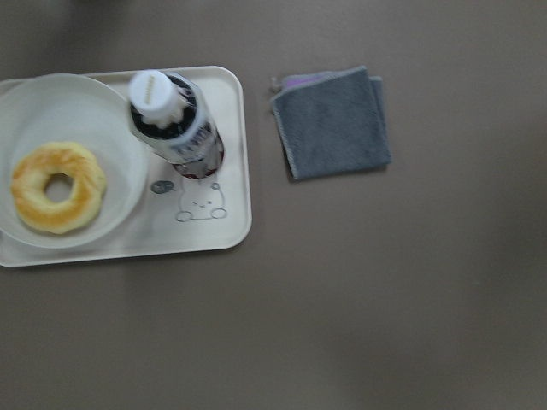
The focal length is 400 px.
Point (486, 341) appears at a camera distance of 473mm.
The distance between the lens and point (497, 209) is 488mm.
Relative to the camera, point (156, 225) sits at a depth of 467mm.
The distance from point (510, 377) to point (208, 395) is 358mm.
